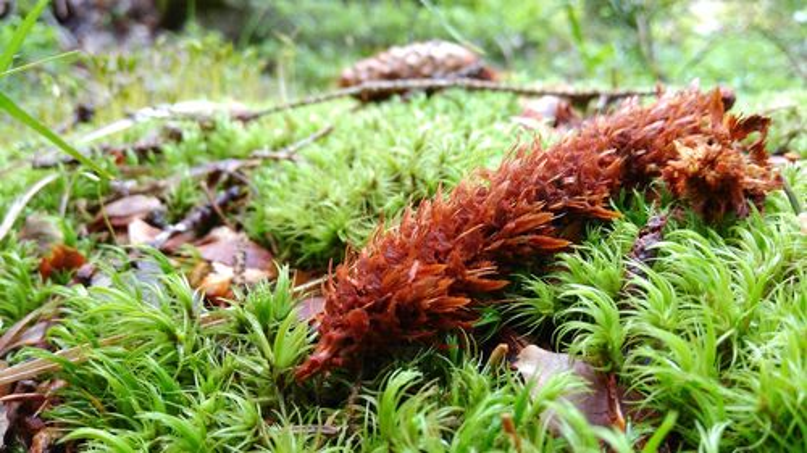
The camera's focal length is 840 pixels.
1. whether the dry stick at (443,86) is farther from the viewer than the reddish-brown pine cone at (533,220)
Yep.
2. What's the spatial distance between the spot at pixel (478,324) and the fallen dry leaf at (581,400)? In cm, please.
It comes to 2.5 centimetres.
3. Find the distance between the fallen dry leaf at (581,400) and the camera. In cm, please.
Somewhere near 14.1 centimetres.
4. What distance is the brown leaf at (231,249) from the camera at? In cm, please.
Depth: 20.2 centimetres.
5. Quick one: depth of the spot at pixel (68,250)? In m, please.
I'd say 0.197 metres.
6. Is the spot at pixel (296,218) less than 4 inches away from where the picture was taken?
Nope.
